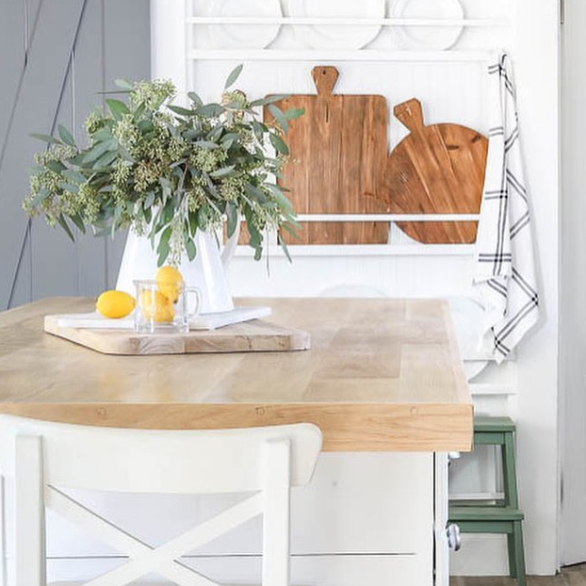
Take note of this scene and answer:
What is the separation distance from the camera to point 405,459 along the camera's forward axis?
198 centimetres

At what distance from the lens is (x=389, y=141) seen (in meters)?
4.31

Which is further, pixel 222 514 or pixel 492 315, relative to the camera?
pixel 492 315

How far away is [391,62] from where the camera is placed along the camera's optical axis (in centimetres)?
428

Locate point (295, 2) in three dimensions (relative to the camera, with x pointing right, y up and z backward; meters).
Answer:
(0.01, 0.99, -4.26)

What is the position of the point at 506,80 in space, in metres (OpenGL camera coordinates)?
(0.71, 0.71, -4.21)

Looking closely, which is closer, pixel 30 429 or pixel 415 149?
pixel 30 429

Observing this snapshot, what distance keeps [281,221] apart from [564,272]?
2039mm

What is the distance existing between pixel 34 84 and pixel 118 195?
1915 millimetres

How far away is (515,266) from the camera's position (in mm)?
4268

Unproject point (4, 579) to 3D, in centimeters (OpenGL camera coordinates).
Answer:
(-38, -38, -166)

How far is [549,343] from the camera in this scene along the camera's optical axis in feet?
14.2

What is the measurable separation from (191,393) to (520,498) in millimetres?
2790

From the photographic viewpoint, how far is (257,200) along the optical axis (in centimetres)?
256

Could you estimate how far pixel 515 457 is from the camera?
4331mm

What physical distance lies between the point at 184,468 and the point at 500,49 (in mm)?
3080

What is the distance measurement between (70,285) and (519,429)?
1.62 meters

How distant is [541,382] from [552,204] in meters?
0.61

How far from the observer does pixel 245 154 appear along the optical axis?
8.36 ft

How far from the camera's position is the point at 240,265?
14.2 feet

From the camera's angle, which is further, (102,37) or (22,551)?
(102,37)
